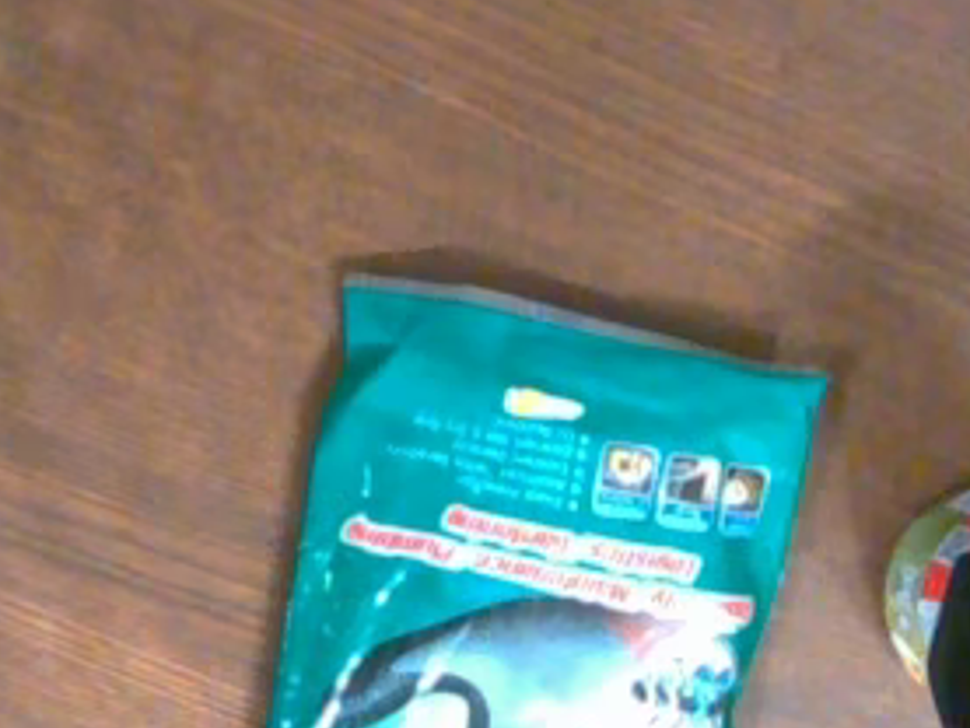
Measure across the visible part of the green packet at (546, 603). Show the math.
True size ≈ 12.9 cm
Opposite edges: (299, 558), (757, 642)
Size in pixels = sqrt((757 - 299)^2 + (642 - 558)^2) = 466 px
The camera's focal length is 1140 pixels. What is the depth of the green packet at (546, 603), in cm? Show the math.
Depth = focal length * true size / size in pixels = 1140 * 12.9 / 466 = 31.6 cm
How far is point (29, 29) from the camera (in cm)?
34.0
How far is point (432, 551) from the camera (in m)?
0.315
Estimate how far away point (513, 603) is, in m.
0.311
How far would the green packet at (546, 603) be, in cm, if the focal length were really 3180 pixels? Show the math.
Depth = focal length * true size / size in pixels = 3180 * 12.9 / 466 = 88.0 cm
